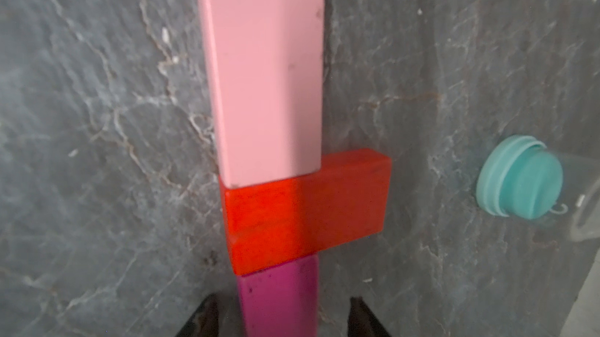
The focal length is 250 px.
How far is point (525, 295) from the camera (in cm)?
21.7
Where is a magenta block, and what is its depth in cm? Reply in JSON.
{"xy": [279, 321], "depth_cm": 9.0}
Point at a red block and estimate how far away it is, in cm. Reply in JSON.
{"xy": [305, 210], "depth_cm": 7.9}
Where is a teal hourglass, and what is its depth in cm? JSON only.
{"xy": [519, 176], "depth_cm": 12.2}
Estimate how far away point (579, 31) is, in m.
0.132
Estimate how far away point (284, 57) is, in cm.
6.3
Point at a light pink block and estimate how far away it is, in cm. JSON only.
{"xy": [266, 61], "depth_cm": 6.2}
